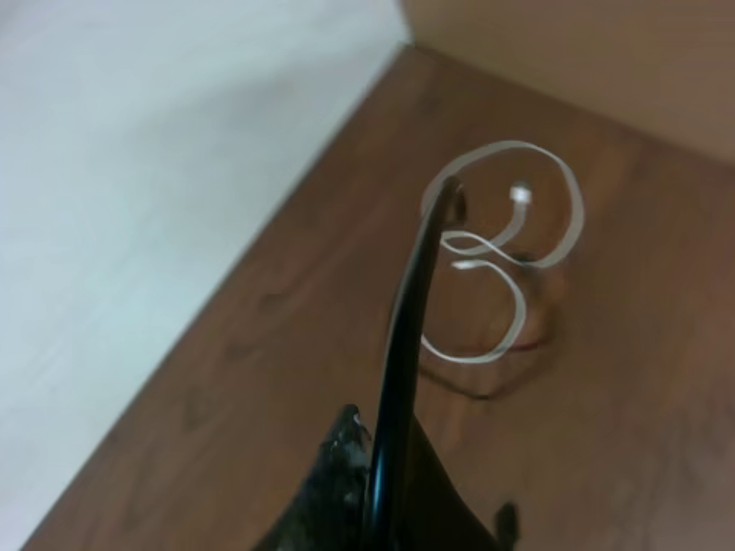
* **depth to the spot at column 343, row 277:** 23.4 in
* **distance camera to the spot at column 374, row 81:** 26.3 in
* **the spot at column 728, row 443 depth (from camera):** 16.5 in
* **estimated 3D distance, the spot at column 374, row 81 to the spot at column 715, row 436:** 21.7 in
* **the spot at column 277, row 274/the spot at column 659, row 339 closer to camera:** the spot at column 659, row 339
